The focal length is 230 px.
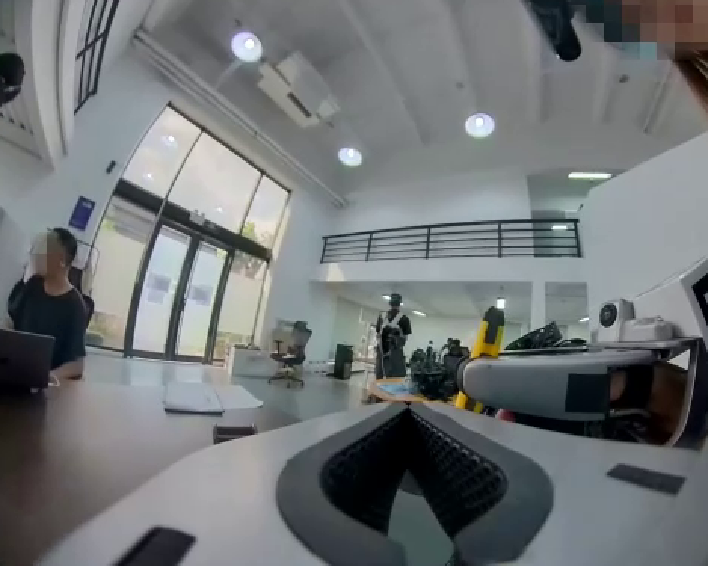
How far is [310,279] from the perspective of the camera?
6.013m

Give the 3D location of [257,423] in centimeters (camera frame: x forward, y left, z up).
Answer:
(73.4, 36.4, -49.2)

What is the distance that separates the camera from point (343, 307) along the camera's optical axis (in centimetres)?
706.4

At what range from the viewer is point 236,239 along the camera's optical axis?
4.733m

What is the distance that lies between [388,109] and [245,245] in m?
4.320

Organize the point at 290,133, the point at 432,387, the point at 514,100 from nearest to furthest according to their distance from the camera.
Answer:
the point at 432,387
the point at 514,100
the point at 290,133

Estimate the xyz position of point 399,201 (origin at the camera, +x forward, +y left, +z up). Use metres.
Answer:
(5.337, -1.056, 2.011)

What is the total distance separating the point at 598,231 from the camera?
2187mm

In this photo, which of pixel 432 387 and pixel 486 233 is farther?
pixel 486 233

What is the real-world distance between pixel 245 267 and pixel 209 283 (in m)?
0.878

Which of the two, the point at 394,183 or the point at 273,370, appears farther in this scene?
the point at 394,183

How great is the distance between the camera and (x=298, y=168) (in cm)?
520.9

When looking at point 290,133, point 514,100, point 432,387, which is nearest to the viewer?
point 432,387

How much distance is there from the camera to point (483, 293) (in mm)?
4410

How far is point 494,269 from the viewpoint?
3.542 meters

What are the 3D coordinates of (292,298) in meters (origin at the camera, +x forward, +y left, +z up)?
(5.582, 1.506, -0.358)

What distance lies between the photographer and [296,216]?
5697 millimetres

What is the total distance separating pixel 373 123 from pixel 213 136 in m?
3.479

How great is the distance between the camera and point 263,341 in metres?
4.940

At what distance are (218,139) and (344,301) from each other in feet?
17.389

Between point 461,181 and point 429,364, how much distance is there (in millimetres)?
4547

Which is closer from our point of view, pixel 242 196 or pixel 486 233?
pixel 486 233

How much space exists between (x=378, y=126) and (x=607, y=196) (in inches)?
192.83
